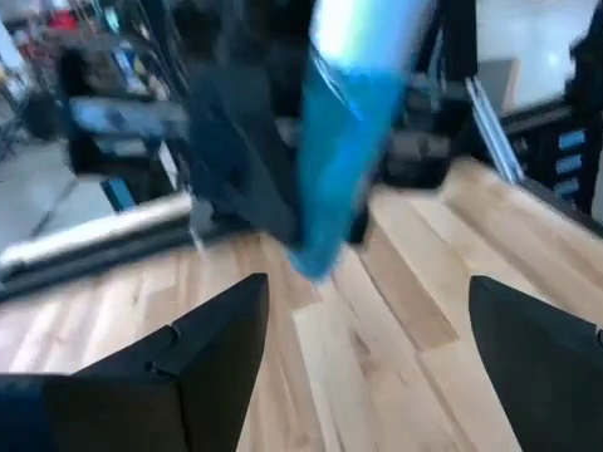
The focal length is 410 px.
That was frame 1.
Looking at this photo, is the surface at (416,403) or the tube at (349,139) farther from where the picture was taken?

the surface at (416,403)

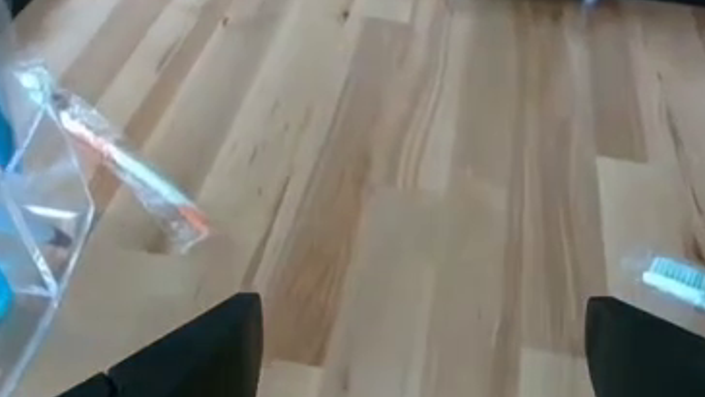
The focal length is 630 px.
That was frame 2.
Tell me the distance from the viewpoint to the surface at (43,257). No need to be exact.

31 cm

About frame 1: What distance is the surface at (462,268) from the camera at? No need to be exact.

40 cm

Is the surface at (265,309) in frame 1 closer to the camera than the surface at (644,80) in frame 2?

yes

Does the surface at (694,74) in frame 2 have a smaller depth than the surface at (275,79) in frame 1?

no

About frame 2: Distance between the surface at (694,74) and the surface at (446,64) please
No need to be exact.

18 cm

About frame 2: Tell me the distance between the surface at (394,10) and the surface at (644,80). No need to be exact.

19 cm

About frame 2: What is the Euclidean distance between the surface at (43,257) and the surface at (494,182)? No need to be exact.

24 cm

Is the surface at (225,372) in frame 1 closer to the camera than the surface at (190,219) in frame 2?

yes

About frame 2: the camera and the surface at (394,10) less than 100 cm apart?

yes

